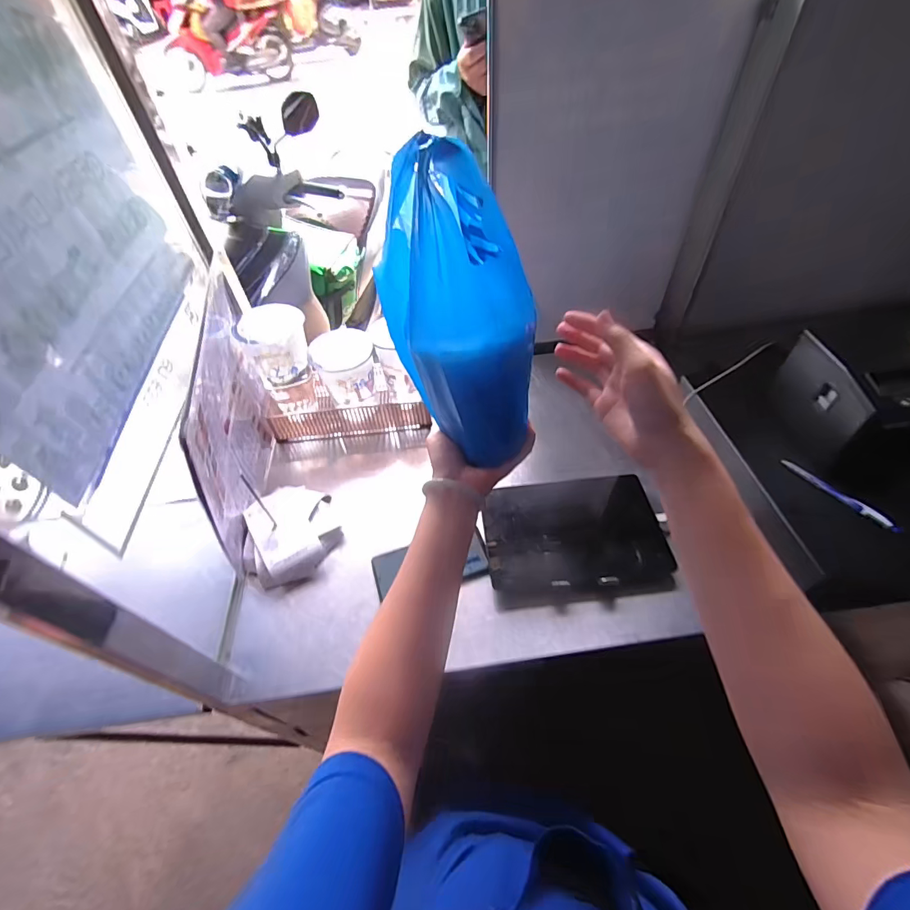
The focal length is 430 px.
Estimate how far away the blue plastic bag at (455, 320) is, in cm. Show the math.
Opposite edges: (403, 144), (508, 461)
Physical size ≈ 28.4 cm
Apparent size = √((508 - 403)² + (461 - 144)²) = 334 px
Depth = focal length · physical size / apparent size = 430 · 28.4 / 334 = 36.6 cm
